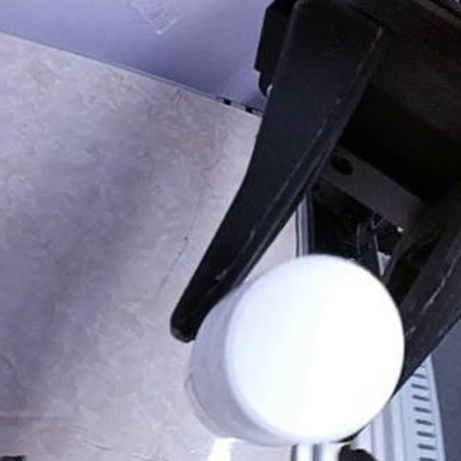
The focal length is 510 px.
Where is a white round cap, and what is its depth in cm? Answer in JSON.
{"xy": [297, 357], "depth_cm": 6.8}
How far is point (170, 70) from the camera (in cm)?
65.9
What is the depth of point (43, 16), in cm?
62.9
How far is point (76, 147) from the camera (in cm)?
44.6
